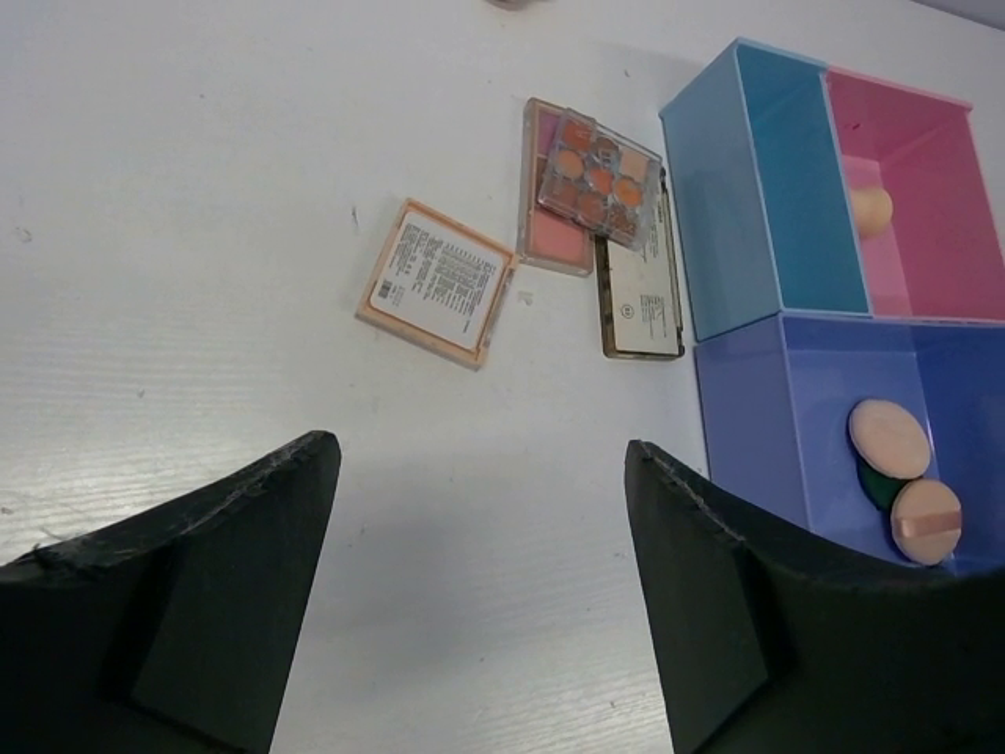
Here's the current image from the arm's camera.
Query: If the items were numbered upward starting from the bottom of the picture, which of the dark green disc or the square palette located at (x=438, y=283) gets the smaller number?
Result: the dark green disc
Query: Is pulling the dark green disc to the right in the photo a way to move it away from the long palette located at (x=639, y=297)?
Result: yes
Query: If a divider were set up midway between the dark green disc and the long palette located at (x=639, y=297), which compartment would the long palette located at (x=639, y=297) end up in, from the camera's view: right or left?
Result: left
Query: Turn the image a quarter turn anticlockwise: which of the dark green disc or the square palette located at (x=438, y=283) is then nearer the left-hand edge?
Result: the square palette
